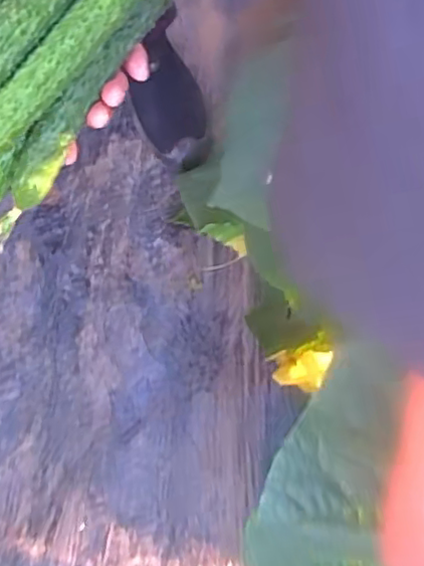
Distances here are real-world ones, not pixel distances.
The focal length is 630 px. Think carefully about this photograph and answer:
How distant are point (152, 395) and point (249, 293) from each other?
0.193 metres

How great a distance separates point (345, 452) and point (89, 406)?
0.495 m

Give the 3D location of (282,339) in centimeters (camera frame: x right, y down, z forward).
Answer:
(8.2, 6.3, 80.7)

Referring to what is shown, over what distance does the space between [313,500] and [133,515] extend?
18.92 inches

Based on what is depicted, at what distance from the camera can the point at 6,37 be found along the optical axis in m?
0.383

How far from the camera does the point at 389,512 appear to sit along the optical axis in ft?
1.137

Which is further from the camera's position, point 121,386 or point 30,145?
point 121,386

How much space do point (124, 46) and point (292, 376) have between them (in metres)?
0.482

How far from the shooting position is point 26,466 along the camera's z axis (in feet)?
2.826

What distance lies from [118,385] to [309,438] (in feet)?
1.534

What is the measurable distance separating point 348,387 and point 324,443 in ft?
0.132

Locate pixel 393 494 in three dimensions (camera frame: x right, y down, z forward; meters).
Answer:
(0.086, 0.099, 0.343)

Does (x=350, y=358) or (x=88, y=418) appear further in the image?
(x=88, y=418)

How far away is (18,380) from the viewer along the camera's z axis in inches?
34.16

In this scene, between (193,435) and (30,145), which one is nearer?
(30,145)

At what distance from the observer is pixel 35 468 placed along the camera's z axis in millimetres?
863

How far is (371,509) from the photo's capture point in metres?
0.438

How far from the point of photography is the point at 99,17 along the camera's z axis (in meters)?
0.396

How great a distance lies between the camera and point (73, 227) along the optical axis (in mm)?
900

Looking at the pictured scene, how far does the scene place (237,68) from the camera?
977 millimetres

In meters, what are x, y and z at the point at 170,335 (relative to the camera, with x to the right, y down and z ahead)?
(-0.061, 0.069, 0.904)
